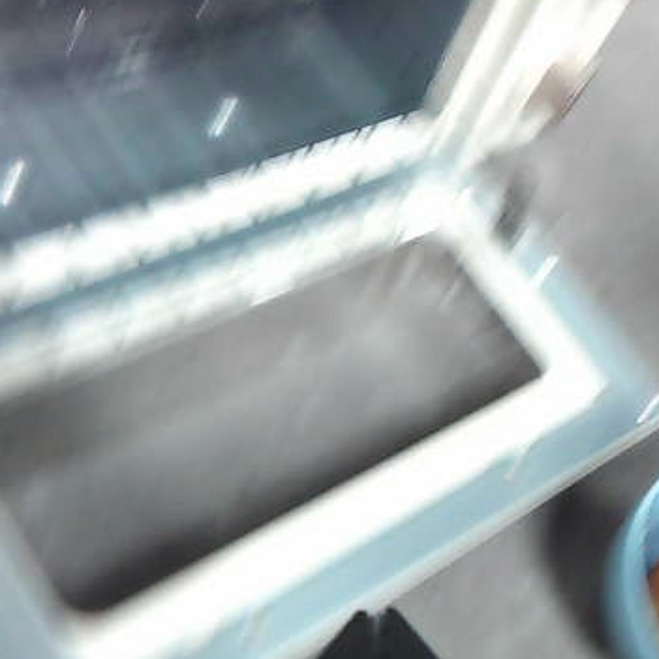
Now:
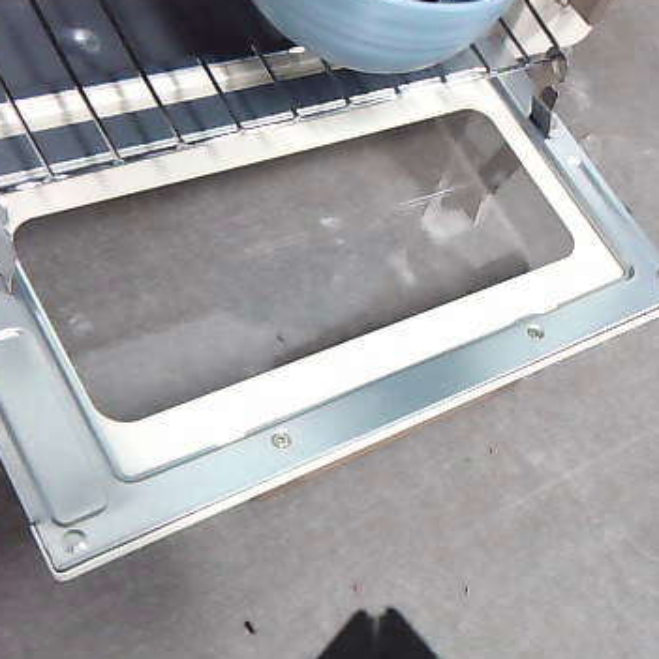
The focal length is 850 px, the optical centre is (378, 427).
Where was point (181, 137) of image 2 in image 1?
[129, 299]
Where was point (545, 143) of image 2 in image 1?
[515, 253]
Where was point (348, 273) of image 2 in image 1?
[315, 405]
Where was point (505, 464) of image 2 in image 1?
[490, 603]
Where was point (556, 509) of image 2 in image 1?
[544, 647]
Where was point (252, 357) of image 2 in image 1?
[219, 515]
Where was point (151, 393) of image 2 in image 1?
[114, 570]
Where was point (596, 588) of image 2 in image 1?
out of view
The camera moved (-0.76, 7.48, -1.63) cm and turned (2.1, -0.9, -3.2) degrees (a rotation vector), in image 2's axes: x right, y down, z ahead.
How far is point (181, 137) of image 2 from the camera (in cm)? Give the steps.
Match in image 1: (129, 299)
Lens distortion: small
Corrected for the turn = (129, 299) rotated by (-2.1, 0.9, 3.2) degrees = (151, 318)
Shift in y = 318 - 137 = 181 px
Pixels from centre = 318 - 427 = -109 px
Depth = (focal length * move down - pixels from centre * move ahead) / shift = (850 * 7.48 - (-109) * (-1.63)) / 181 = (6358 - 177.67) / 181 = 6180.33 / 181 = 34.1 cm
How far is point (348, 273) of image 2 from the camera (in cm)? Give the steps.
Match in image 1: (315, 405)
Lens distortion: small
Corrected for the turn = (315, 405) rotated by (-2.1, 0.9, 3.2) degrees = (329, 433)
Shift in y = 433 - 273 = 160 px
Pixels from centre = 433 - 427 = 6 px
Depth = (focal length * move down - pixels from centre * move ahead) / shift = (850 * 7.48 - 6 * (-1.63)) / 160 = (6358 - (-9.78)) / 160 = 6367.78 / 160 = 39.8 cm
